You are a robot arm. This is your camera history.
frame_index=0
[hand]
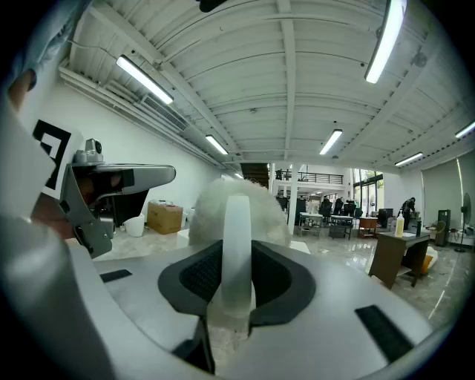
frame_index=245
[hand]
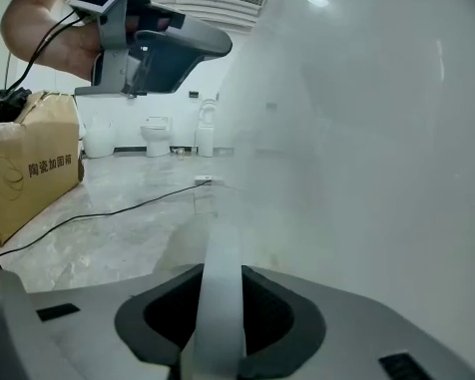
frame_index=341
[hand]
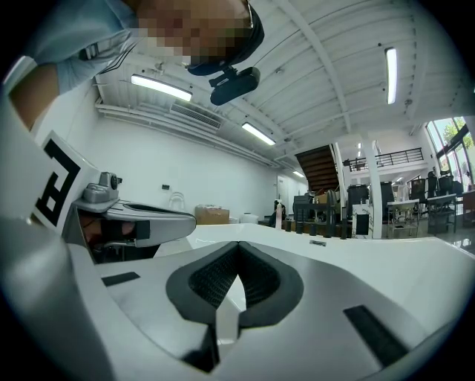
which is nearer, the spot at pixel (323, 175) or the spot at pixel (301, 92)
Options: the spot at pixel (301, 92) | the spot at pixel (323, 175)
the spot at pixel (301, 92)

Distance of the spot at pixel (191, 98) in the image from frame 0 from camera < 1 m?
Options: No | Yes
No

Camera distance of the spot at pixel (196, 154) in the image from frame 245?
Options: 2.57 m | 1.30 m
2.57 m

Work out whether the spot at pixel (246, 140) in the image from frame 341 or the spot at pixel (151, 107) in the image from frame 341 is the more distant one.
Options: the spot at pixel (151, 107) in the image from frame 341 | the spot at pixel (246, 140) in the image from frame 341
the spot at pixel (246, 140) in the image from frame 341

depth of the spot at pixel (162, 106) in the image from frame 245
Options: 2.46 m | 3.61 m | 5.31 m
2.46 m

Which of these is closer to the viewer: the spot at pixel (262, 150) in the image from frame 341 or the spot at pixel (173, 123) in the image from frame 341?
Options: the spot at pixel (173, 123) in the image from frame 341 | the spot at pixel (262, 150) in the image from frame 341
the spot at pixel (173, 123) in the image from frame 341

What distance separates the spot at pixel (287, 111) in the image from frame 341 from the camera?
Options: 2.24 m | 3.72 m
2.24 m

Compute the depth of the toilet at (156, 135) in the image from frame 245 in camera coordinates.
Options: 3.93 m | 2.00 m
2.00 m

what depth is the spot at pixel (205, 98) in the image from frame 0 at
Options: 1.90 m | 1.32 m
1.90 m

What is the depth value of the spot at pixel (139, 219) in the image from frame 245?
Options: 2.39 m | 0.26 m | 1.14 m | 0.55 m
0.55 m

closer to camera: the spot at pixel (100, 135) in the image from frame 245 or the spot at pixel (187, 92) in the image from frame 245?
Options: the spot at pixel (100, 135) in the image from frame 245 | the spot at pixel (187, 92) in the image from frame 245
the spot at pixel (100, 135) in the image from frame 245

